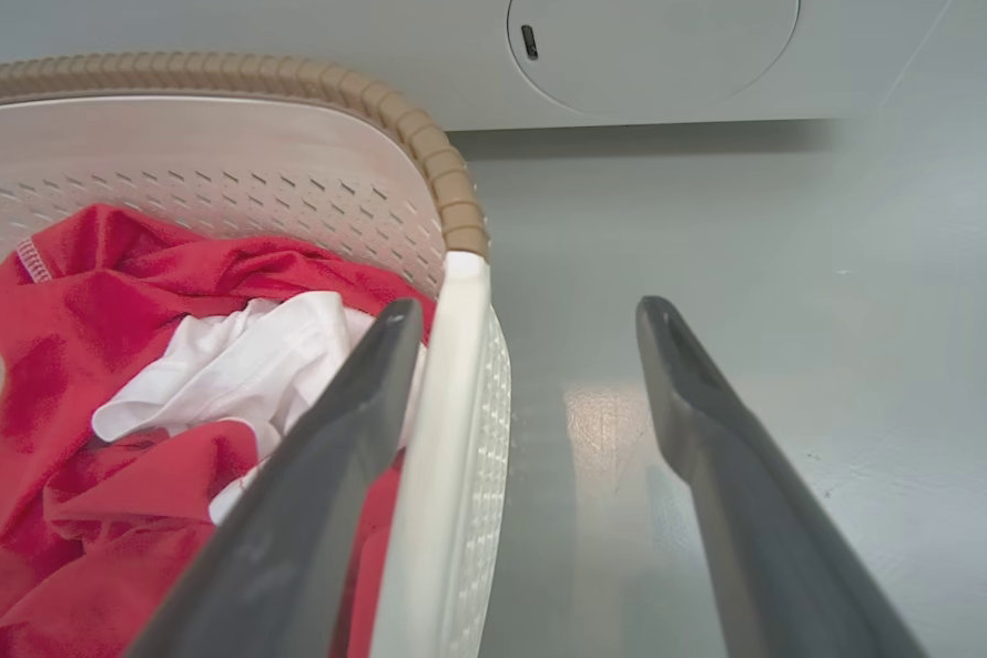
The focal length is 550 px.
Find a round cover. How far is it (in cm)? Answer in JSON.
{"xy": [653, 8], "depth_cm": 21.2}
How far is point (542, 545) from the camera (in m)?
0.240
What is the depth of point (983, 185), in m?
0.265
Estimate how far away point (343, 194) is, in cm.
19.9
